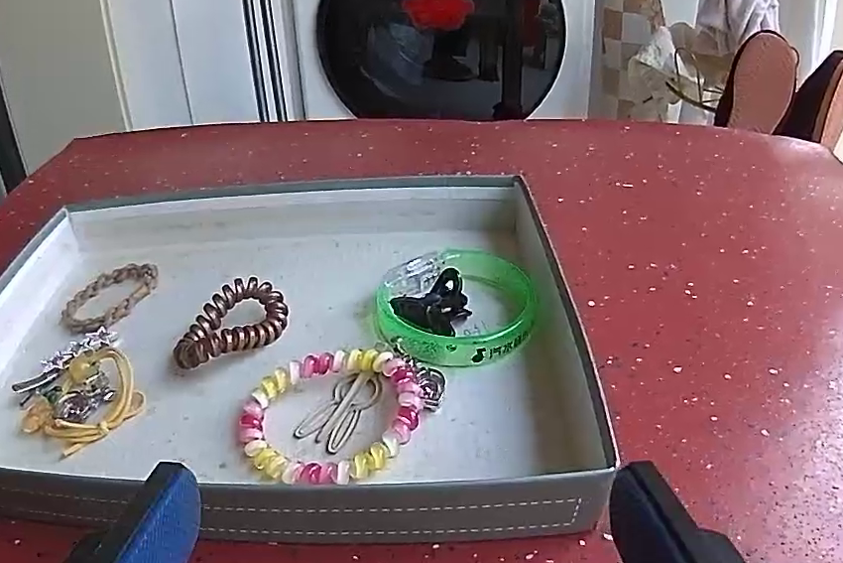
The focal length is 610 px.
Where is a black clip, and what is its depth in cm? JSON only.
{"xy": [430, 301], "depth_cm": 27.3}
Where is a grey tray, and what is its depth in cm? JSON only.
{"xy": [380, 511], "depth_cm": 18.4}
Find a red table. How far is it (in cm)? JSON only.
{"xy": [796, 348], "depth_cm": 26.3}
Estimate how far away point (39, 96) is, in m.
0.92
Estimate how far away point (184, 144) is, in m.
0.51
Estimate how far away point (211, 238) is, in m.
0.36
